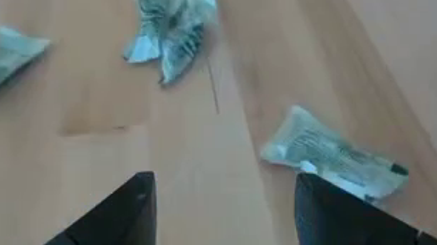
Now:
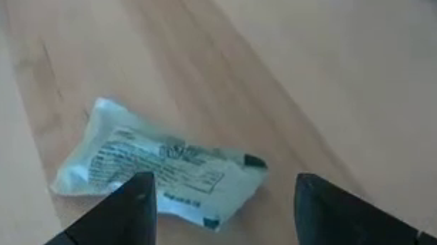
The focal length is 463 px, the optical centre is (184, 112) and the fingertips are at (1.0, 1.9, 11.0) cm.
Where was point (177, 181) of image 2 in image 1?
[347, 169]
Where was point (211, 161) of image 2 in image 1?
[369, 163]
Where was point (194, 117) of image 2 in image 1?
[358, 131]
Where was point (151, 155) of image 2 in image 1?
[330, 151]
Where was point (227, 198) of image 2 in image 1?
[379, 187]
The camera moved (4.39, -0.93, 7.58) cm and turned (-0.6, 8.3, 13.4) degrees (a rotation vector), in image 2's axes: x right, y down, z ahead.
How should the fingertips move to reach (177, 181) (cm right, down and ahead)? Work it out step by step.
Same point in image 1: (347, 169)
Lens distortion: small
Corrected for the turn = (347, 169) rotated by (0.6, -8.3, -13.4) degrees = (283, 132)
Parallax in x = 283 - 177 = 106 px
Pixels from centre = 283 - 184 = 99 px
Depth = (focal length * move right - pixels from centre * move ahead) / parallax = (463 * 4.39 - 99 * 7.58) / 106 = (2032.57 - 750.42) / 106 = 1282.15 / 106 = 12.1 cm
Right of the camera = (x - centre x) * depth / focal length = (177 - 184) * 12.1 / 463 = -0.2 cm
Down from the camera = (y - centre y) * depth / focal length = (181 - 112) * 12.1 / 463 = 1.8 cm
From the fingertips = (right, down, depth) - fingertips = (-0.2, 1.8, 12.1) - (1.0, 1.9, 11.0) = (-1.2, -0.1, 1.1) cm
Would closing now pinch that exact spot? maybe
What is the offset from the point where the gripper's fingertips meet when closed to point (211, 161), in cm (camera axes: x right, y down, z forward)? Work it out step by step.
Same point in image 1: (369, 163)
Lens distortion: small
Corrected for the turn = (369, 163) rotated by (0.6, -8.3, -13.4) degrees = (301, 121)
Parallax in x = 301 - 211 = 90 px
Pixels from centre = 301 - 184 = 117 px
Depth = (focal length * move right - pixels from centre * move ahead) / parallax = (463 * 4.39 - 117 * 7.58) / 90 = (2032.57 - 886.86) / 90 = 1145.71 / 90 = 12.7 cm
Right of the camera = (x - centre x) * depth / focal length = (211 - 184) * 12.7 / 463 = 0.7 cm
Down from the camera = (y - centre y) * depth / focal length = (161 - 112) * 12.7 / 463 = 1.3 cm
From the fingertips = (right, down, depth) - fingertips = (0.7, 1.3, 12.7) - (1.0, 1.9, 11.0) = (-0.3, -0.6, 1.7) cm
Would closing now pinch that exact spot? no
